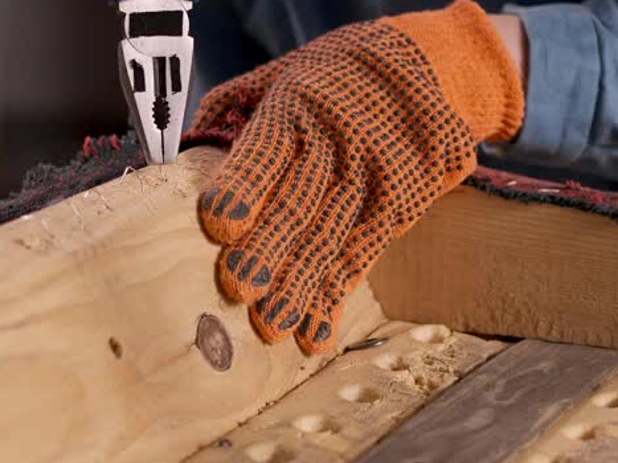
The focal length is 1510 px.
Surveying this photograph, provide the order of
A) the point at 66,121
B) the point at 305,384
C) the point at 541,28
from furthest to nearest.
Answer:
the point at 66,121 → the point at 541,28 → the point at 305,384

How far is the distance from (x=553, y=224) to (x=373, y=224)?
0.38 feet

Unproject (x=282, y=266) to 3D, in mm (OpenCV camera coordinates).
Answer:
(-14, 19, 817)

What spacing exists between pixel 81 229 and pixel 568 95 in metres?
0.40

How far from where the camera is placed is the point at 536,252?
89 centimetres

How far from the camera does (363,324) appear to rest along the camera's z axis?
2.93 ft

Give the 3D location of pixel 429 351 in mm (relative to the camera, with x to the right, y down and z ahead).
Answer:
(68, 68, 877)

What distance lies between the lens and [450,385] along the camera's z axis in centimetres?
83

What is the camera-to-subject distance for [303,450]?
73 centimetres

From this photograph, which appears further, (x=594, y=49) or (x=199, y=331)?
(x=594, y=49)

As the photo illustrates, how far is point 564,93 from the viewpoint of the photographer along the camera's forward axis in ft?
3.22

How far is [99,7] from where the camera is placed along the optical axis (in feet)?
8.45

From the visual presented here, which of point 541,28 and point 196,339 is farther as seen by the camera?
point 541,28

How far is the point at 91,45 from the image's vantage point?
263 cm

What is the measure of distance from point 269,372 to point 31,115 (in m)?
1.92

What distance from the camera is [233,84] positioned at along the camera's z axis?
2.87 ft

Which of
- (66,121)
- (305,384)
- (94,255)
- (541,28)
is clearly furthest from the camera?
(66,121)

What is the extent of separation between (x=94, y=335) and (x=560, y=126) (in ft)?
1.35

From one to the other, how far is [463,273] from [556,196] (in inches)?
2.7

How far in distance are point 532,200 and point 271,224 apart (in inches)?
6.7

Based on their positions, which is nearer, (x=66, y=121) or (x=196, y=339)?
(x=196, y=339)

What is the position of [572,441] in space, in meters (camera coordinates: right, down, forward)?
(0.13, 0.10, 0.76)

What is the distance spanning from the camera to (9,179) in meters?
2.67
